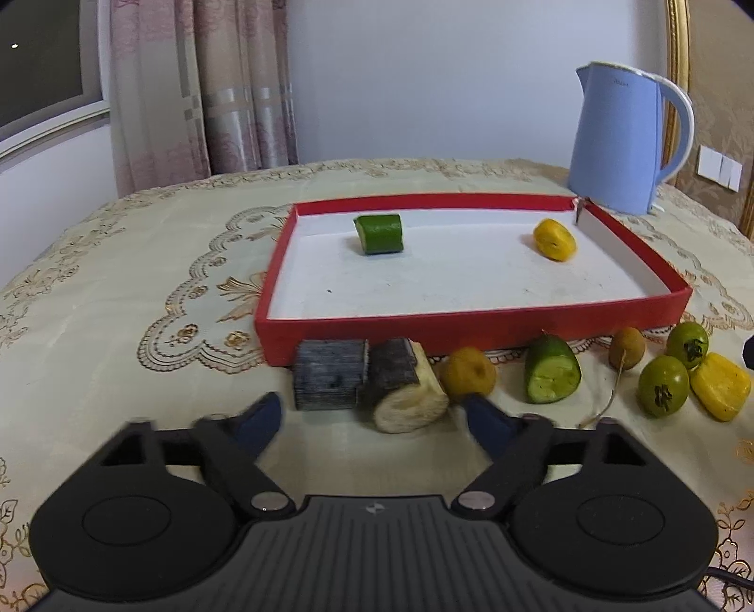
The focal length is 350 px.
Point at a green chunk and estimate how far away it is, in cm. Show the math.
Position in the image: (380, 234)
Opposite edges: (358, 236), (402, 232)
Apparent size = √((402 - 358)² + (236 - 232)²) = 44 px
Physical size ≈ 3.6 cm
Depth = focal length · physical size / apparent size = 350 · 3.6 / 44 = 28.6 cm
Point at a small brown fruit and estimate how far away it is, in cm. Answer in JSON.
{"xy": [627, 347], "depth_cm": 17.1}
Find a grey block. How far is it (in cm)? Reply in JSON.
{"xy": [330, 374], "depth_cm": 15.7}
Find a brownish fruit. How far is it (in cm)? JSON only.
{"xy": [469, 377], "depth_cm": 16.2}
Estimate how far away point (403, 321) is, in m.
0.18
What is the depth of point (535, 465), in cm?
6.8
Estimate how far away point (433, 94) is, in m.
1.02
